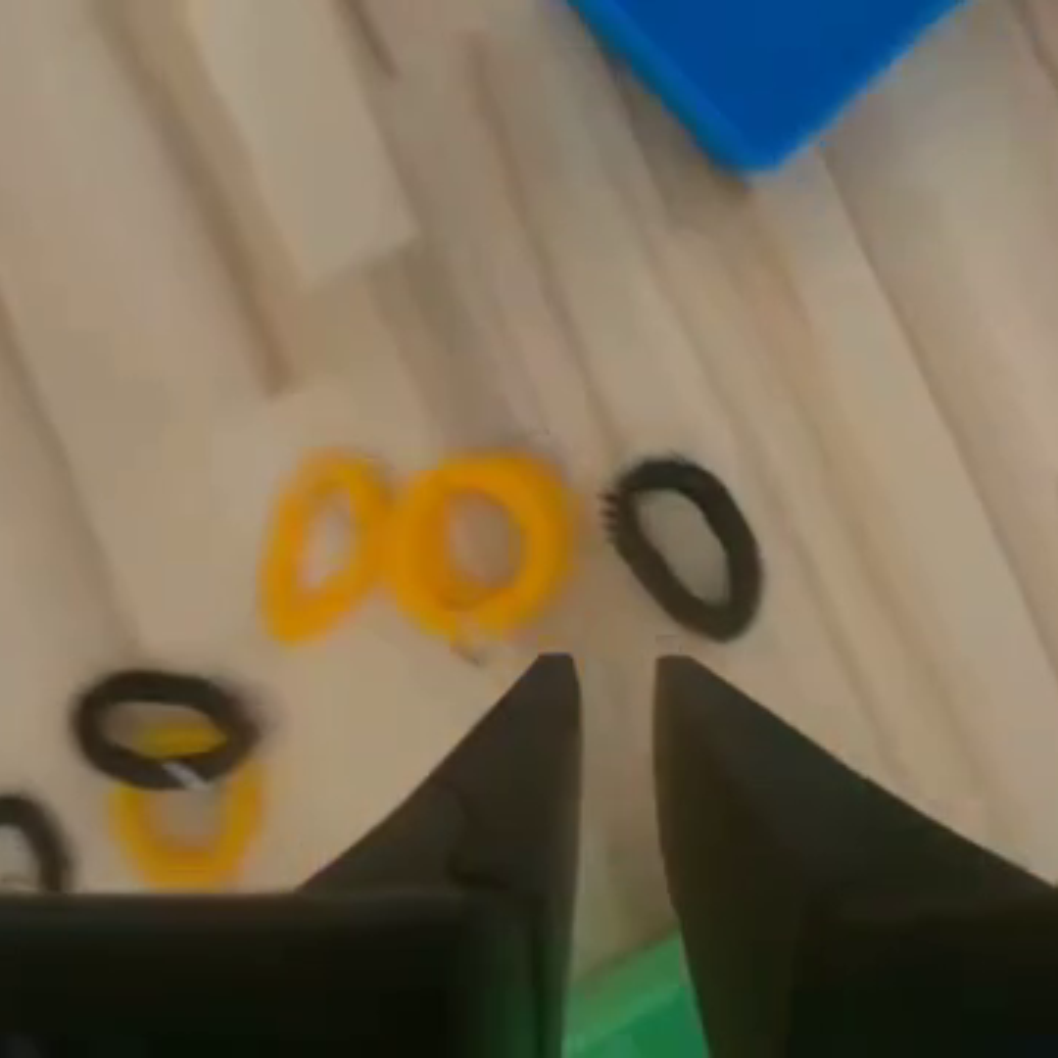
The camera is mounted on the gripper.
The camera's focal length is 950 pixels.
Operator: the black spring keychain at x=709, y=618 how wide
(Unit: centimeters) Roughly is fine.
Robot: 4cm
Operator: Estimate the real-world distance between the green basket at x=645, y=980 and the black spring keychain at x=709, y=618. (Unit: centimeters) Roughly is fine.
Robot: 10cm
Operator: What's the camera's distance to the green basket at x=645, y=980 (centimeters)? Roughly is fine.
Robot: 26cm
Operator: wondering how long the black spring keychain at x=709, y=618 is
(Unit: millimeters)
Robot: 57mm
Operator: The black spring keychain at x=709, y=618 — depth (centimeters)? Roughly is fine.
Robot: 28cm
